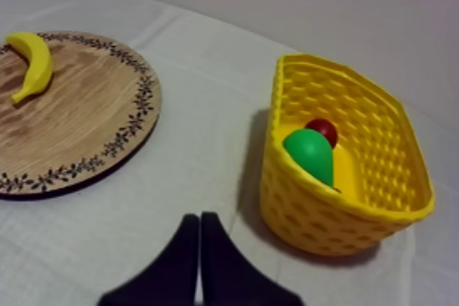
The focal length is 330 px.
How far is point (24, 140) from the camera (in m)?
0.308
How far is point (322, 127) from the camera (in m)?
0.384
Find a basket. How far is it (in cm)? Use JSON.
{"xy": [331, 222], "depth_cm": 25.0}
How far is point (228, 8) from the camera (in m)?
0.597
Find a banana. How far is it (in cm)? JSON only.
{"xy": [28, 44], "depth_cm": 37.6}
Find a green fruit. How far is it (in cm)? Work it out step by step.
Position in the image: (306, 144)
Edges: (293, 132), (333, 172)
Apparent size = √((333 − 293)² + (172 − 132)²) = 57 px
Actual size ≈ 6.2 cm
Depth = focal length × actual size ÷ apparent size = 330 × 6.2 ÷ 57 = 35.9 cm
